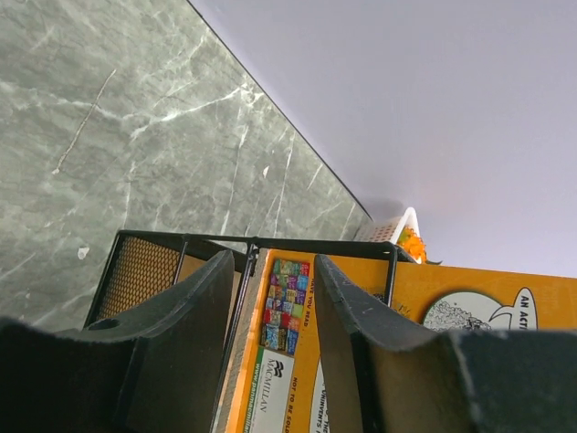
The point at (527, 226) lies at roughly 62 centimeters from the camera.
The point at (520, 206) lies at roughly 57 centimeters from the camera.
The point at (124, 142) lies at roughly 32 centimeters from the camera.
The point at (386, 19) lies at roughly 34 centimeters from the camera.
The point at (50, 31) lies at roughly 26 centimeters from the camera.
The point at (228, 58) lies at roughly 42 centimeters from the camera.
